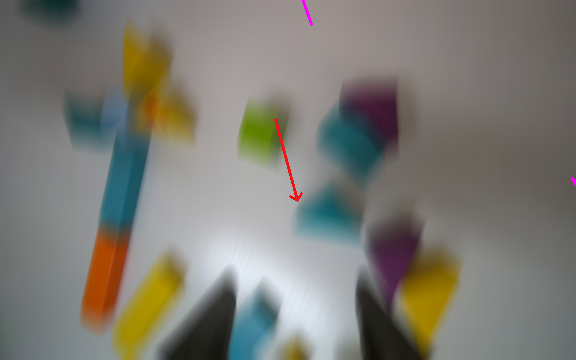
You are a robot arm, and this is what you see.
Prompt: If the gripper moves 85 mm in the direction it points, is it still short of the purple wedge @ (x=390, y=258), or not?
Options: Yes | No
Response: No

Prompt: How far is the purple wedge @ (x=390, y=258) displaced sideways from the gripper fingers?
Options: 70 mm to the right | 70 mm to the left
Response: 70 mm to the right

